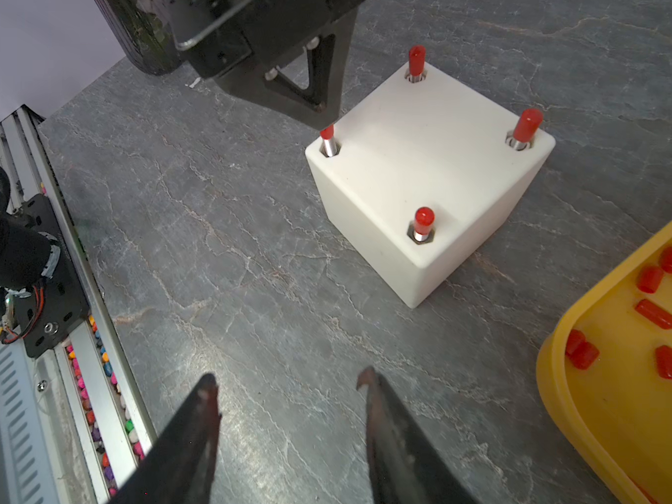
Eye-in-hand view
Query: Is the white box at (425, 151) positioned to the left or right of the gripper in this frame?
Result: right
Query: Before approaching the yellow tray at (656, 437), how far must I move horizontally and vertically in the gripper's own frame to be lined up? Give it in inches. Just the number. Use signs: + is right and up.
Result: (8.9, -4.8)
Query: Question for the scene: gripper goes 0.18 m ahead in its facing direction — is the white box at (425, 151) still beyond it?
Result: no
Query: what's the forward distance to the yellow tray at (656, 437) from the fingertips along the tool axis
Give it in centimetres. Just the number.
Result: 6.3
